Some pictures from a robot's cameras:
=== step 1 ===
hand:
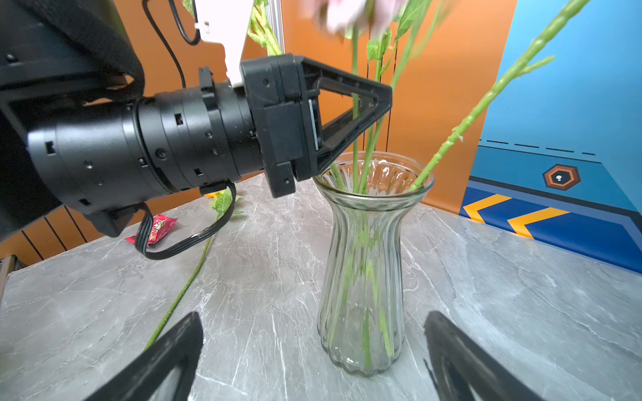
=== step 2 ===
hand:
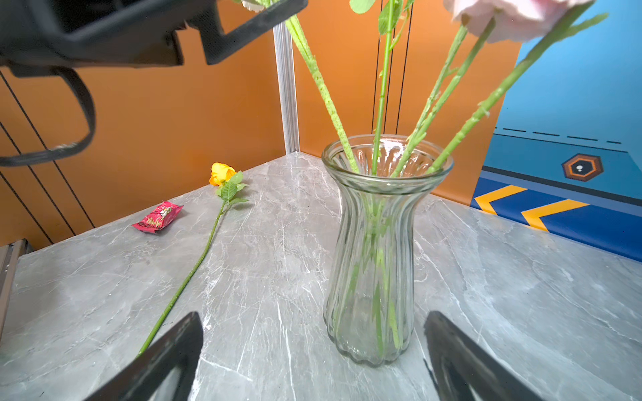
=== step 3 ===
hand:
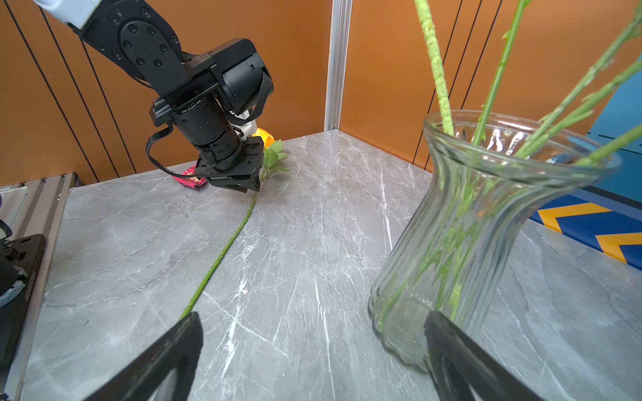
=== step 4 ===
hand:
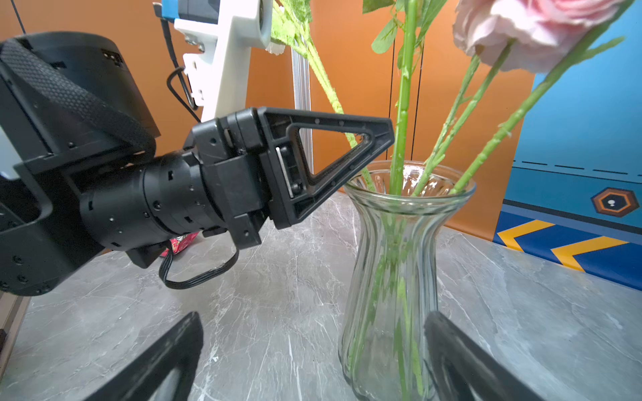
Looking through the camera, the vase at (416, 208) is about 14 centimetres away.
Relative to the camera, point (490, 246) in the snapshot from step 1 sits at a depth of 42 centimetres.
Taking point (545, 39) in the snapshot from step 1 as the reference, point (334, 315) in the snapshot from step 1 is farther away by 13 centimetres.
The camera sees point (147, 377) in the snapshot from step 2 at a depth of 6 centimetres.
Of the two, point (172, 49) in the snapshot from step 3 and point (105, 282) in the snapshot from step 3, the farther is point (105, 282) in the snapshot from step 3.
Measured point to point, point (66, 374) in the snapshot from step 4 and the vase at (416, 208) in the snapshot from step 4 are 43 centimetres apart.
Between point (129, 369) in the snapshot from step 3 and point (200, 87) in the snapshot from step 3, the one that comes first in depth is point (129, 369) in the snapshot from step 3.
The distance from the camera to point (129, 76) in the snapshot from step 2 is 51 centimetres.
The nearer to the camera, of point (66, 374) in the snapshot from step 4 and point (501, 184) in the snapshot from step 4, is point (66, 374) in the snapshot from step 4.
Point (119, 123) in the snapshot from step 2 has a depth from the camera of 53 centimetres.
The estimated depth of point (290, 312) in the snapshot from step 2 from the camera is 30 centimetres.
